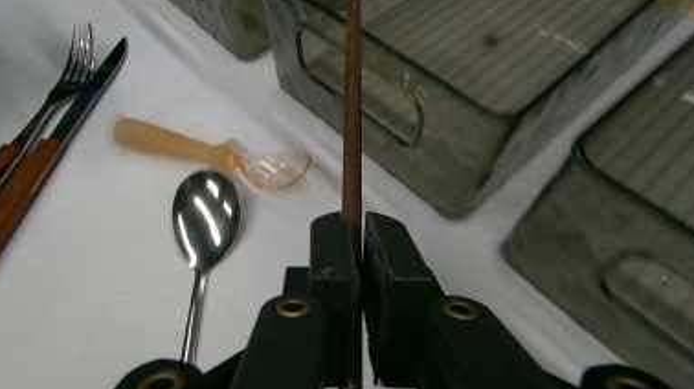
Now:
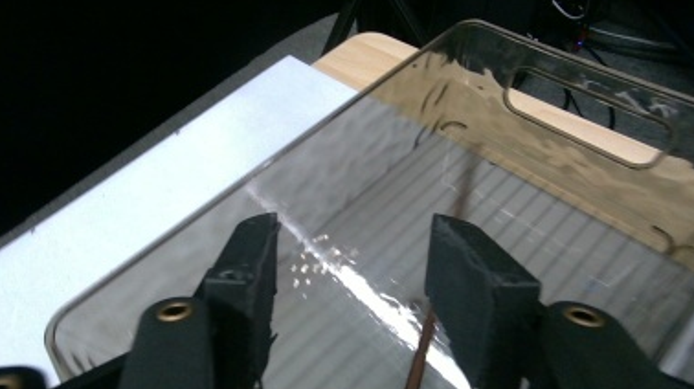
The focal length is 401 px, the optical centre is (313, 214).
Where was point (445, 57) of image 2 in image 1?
out of view
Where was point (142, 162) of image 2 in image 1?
out of view
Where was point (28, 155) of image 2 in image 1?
out of view
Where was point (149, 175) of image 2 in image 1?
out of view
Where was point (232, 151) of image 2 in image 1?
out of view
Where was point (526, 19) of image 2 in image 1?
out of view
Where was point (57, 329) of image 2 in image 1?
out of view
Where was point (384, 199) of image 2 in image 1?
out of view
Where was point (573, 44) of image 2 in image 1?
out of view
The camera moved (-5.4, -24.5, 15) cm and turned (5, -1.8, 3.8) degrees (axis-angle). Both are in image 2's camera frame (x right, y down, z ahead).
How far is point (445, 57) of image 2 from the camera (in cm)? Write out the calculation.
In image 1: out of view, so can't triangulate
Depth by eye: about 23.8 cm
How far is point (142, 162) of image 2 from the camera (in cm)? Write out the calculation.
In image 1: out of view, so can't triangulate
Depth by eye: about 30.5 cm
